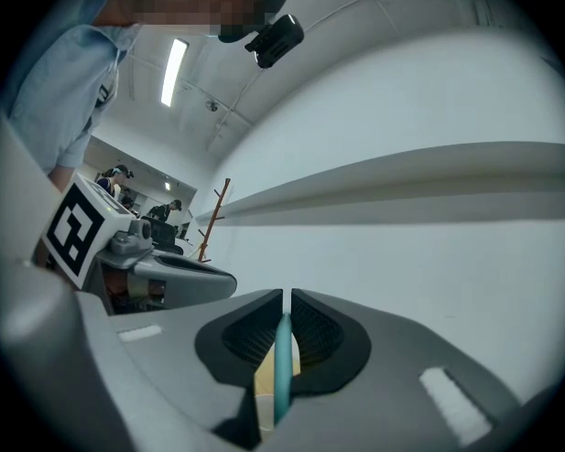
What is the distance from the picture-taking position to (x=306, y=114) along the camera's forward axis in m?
0.773

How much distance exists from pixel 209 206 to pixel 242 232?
44.23 inches

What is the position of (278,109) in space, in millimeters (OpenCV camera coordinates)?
(-54, -1409, 1367)

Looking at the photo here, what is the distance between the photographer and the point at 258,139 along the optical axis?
1.336m

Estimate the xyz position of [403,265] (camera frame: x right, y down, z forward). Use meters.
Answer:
(0.354, 0.120, 0.320)

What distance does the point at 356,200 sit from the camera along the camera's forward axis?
19.80 inches

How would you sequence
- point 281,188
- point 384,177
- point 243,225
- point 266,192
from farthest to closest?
point 243,225 → point 266,192 → point 281,188 → point 384,177

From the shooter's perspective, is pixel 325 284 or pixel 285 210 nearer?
pixel 325 284

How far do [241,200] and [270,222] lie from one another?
31.5 centimetres

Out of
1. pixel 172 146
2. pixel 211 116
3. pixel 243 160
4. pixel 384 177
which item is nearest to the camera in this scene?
pixel 384 177

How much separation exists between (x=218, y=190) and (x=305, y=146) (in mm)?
1556

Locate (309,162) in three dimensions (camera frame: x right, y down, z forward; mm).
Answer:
(113, -273, 553)

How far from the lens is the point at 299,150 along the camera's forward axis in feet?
2.120

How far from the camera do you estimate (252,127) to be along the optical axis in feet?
6.689

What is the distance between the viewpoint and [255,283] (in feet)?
2.559

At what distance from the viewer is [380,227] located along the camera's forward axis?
0.407m

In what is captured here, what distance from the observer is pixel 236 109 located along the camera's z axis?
1.844 metres

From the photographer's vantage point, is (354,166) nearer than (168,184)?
Yes

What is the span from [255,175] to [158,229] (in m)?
0.815

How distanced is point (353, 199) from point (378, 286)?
33.7cm

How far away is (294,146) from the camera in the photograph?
70.3cm

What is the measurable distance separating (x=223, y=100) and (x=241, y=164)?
1476 millimetres

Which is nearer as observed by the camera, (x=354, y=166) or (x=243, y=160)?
(x=354, y=166)
